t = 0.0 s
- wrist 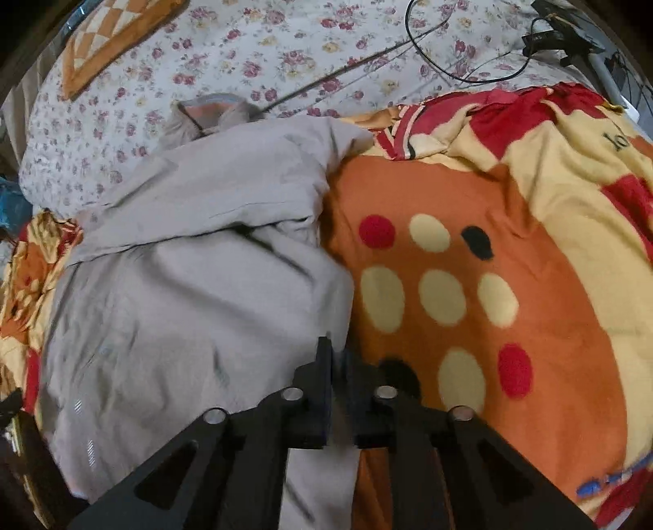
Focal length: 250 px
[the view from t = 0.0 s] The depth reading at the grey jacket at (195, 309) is 5.9 in.
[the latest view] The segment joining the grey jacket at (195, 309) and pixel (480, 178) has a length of 10.8 in.
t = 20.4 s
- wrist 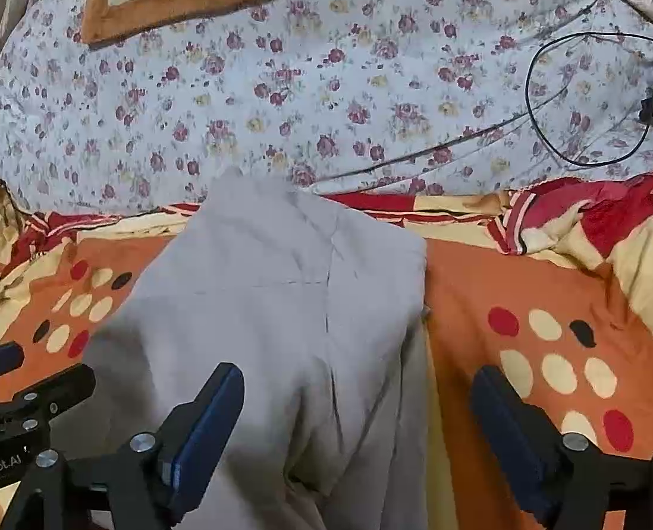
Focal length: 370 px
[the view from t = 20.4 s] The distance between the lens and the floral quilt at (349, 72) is 18.1 in.
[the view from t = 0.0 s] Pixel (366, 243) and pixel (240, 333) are 4.0 in apart.
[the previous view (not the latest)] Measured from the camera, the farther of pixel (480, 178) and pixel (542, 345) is pixel (480, 178).
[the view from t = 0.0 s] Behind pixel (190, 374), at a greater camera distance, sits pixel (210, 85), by 5.4 in.
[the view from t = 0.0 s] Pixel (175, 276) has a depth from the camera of 6.5 in.
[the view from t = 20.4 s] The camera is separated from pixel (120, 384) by 7.6 in.
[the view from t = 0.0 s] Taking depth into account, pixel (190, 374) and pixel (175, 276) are 3.1 in apart.
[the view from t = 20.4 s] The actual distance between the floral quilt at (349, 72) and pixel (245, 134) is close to 6.6 in.
